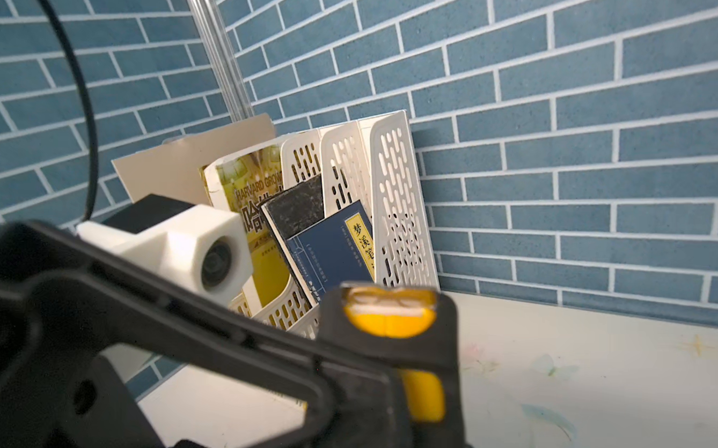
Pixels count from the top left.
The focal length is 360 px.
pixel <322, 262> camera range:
46 cm.
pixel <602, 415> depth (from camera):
33 cm.
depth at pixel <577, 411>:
34 cm.
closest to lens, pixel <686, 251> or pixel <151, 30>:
Pixel <686, 251>.
